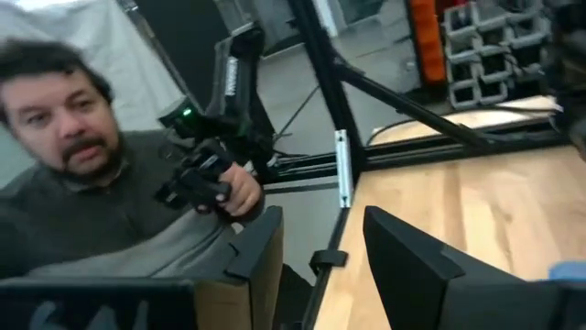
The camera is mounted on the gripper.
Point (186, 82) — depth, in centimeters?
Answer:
~241.8 centimeters
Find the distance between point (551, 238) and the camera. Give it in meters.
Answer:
~0.359 meters
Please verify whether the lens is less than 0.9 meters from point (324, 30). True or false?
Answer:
true
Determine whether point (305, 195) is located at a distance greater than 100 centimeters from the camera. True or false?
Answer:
false
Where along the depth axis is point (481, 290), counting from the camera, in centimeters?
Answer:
~4.8 centimeters
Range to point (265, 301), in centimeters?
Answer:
~7.5 centimeters
